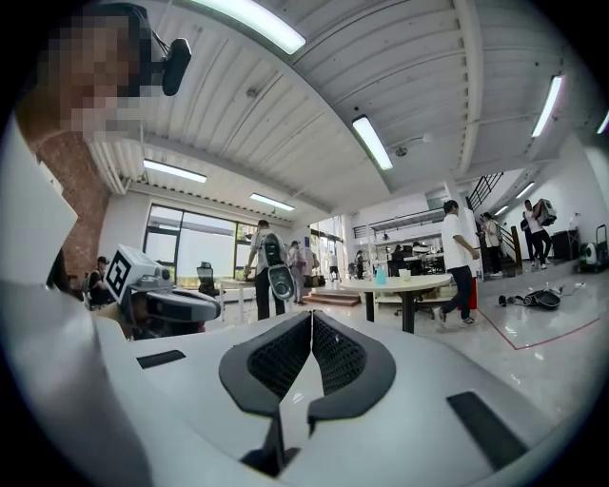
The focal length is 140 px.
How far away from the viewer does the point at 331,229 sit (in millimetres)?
6315

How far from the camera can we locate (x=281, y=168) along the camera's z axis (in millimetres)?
2716

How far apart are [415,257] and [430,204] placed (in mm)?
6452

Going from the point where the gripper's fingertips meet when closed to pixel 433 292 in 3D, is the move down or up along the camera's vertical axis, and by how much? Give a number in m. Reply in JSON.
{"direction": "down", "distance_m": 0.938}

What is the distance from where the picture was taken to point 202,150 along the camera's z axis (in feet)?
6.297

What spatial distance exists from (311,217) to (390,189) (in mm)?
2791

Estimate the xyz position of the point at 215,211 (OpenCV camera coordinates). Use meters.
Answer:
(-2.930, -0.958, 3.963)

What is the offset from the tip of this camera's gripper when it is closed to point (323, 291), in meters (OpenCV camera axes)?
(0.426, 1.504, 4.302)

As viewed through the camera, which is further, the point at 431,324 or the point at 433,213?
the point at 433,213

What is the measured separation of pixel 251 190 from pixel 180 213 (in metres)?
2.250

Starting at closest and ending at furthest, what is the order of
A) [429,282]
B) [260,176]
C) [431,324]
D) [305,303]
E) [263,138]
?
[429,282] < [431,324] < [263,138] < [260,176] < [305,303]

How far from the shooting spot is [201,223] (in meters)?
3.705

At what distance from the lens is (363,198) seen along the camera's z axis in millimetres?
3903

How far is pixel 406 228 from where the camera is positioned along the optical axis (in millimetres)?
6831

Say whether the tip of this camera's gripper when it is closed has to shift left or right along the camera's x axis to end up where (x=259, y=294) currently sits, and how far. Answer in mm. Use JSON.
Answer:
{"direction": "left", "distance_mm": 663}

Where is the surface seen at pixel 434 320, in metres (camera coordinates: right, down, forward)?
(1.898, 1.186, 1.624)

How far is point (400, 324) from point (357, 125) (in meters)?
2.806

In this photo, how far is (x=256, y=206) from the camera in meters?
4.375

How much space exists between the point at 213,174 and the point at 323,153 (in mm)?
2363

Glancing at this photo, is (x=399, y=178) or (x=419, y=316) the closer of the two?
(x=419, y=316)

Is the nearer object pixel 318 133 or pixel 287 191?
pixel 318 133

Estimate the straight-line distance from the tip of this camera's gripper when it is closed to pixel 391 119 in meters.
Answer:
2.641

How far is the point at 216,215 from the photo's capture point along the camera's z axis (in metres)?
3.994

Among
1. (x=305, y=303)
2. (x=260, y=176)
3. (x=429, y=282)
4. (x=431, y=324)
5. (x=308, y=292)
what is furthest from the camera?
(x=308, y=292)

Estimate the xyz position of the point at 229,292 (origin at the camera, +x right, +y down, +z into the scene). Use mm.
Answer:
(-2428, 1523, 3917)

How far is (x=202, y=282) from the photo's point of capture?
114.79 inches

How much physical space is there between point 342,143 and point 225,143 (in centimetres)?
194.5
